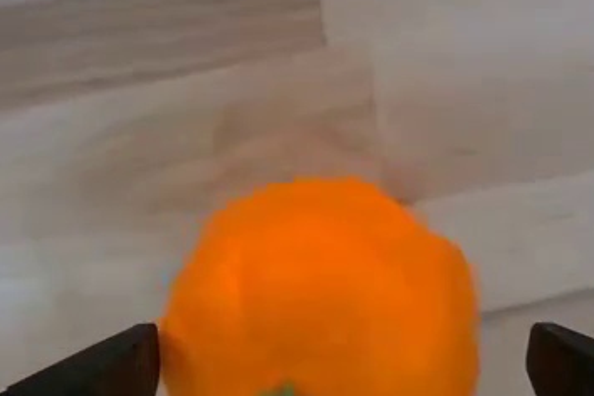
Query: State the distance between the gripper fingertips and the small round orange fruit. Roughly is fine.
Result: 1 centimetre
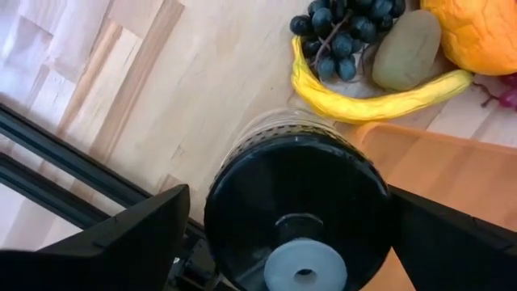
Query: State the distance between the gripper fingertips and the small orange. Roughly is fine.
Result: 23 centimetres
